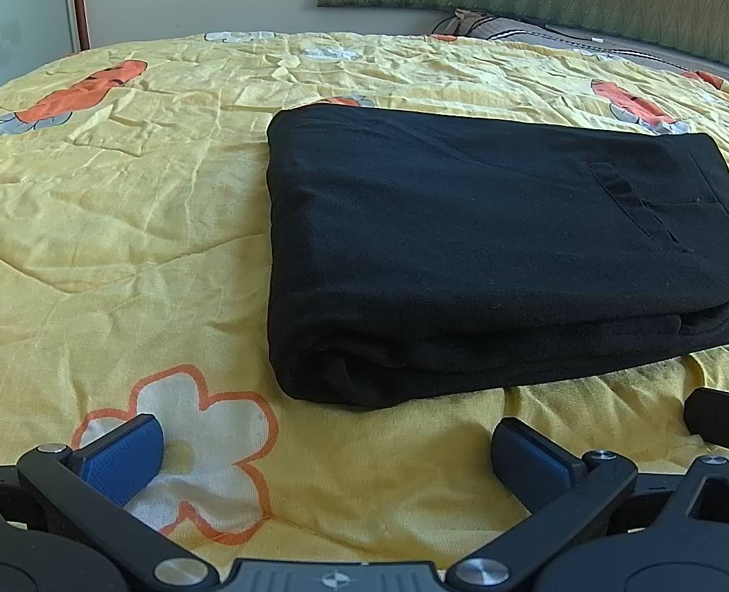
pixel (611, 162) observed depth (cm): 25.9
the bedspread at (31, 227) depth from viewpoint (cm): 22.3
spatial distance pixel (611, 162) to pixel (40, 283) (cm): 29.6
